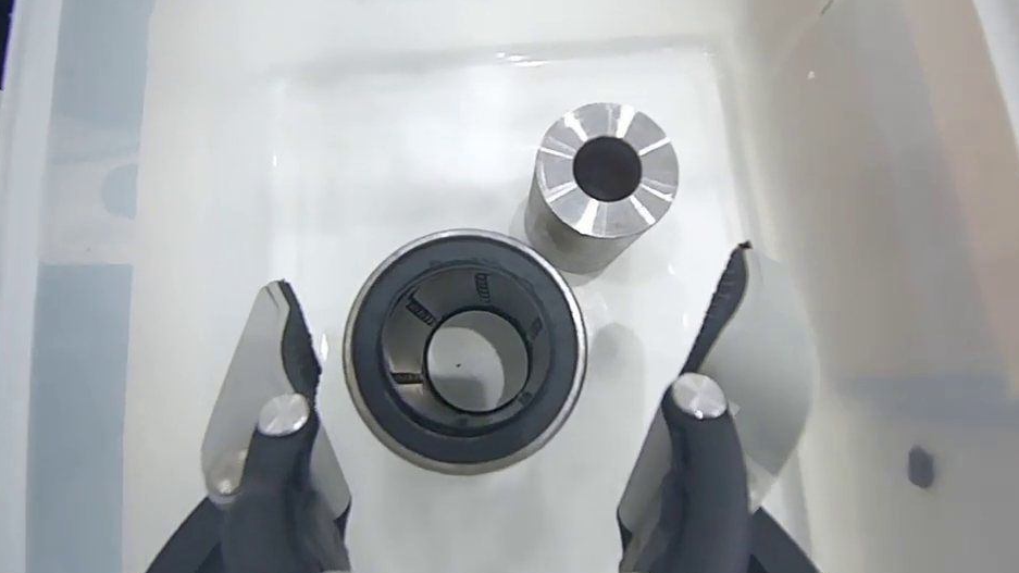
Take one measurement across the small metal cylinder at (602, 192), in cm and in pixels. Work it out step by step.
Real size ≈ 3.6 cm
Opposite edges: (545, 135), (642, 232)
Size in the image = √((642 − 545)² + (232 − 135)²) = 137 px
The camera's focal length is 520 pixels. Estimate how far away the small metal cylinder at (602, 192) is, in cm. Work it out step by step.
Depth = focal length × real size / size in the image = 520 × 3.6 / 137 = 13.7 cm
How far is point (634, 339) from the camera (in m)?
0.178
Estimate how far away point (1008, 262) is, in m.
0.093
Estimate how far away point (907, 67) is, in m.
0.114
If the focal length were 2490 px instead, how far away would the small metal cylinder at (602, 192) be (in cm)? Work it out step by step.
Depth = focal length × real size / size in the image = 2490 × 3.6 / 137 = 65.4 cm
